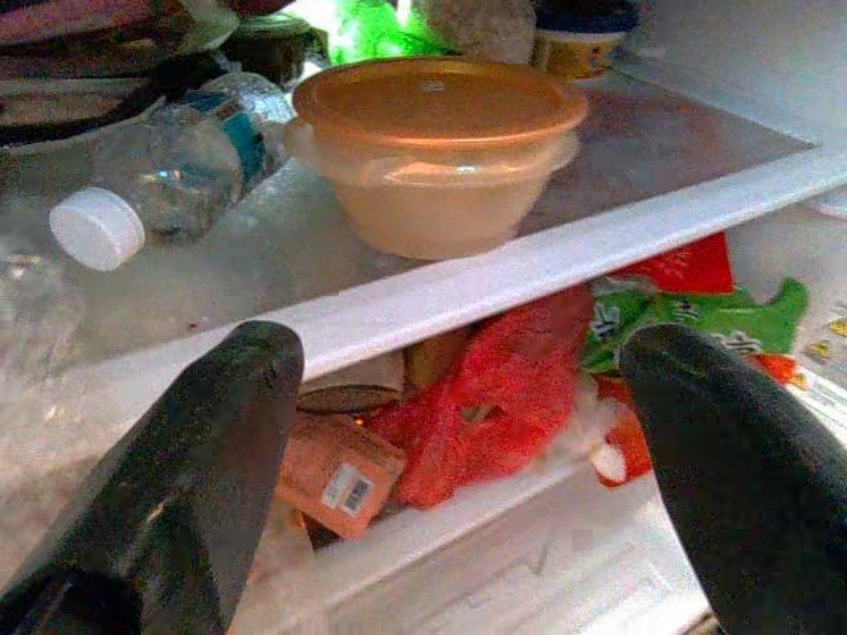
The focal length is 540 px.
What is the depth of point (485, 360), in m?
0.357
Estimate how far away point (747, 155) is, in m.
0.371
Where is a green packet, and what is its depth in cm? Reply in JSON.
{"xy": [748, 327], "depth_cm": 38.4}
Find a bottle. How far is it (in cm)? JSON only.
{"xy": [172, 172], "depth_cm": 23.7}
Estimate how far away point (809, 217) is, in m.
0.405
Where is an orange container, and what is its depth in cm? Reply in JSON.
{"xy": [440, 151], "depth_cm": 19.7}
